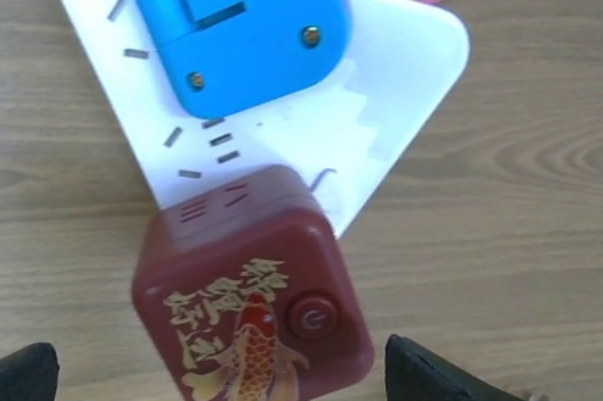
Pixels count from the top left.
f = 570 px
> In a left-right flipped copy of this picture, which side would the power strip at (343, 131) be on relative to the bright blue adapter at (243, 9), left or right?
left
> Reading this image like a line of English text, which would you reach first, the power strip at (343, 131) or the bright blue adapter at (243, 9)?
the bright blue adapter
